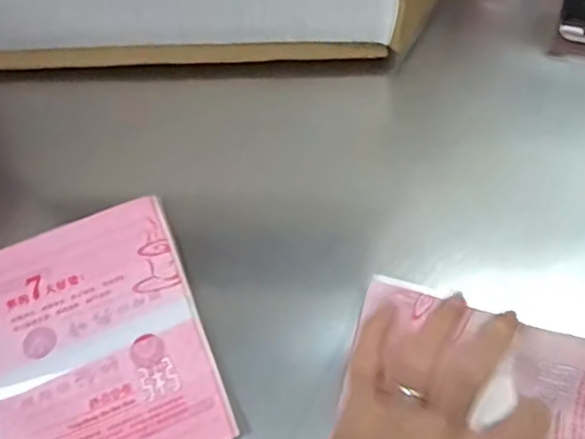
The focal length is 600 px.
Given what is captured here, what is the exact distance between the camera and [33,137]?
0.507 meters

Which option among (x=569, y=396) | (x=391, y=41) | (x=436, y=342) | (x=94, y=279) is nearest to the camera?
(x=436, y=342)

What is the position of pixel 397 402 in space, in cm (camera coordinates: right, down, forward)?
(5.2, 8.9, 28.8)

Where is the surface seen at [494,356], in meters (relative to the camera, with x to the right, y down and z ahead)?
(0.099, 0.067, 0.285)

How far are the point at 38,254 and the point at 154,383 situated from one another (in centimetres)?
11.1

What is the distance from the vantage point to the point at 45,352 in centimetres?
36.5

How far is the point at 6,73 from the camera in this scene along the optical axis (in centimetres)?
46.6

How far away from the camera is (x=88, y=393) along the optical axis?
34.9 centimetres

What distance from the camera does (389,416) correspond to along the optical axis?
28.8cm

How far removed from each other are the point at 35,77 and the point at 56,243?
16.3cm

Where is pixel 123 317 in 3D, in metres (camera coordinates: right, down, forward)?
(-0.099, 0.059, 0.366)

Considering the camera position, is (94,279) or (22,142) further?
(22,142)

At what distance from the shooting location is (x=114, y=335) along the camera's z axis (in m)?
0.363

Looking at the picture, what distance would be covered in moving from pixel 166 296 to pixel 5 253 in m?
0.103

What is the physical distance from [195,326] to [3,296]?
0.119m

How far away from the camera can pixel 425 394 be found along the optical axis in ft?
0.941

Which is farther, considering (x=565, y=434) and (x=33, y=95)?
(x=33, y=95)

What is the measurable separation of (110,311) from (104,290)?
0.015 meters

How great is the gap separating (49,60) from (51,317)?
200 mm

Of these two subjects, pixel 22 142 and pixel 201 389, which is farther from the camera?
pixel 22 142

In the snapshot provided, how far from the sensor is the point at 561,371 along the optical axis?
0.324 m

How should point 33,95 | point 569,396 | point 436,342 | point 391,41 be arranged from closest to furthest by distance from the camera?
point 436,342 → point 569,396 → point 391,41 → point 33,95

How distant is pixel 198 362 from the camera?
349 mm
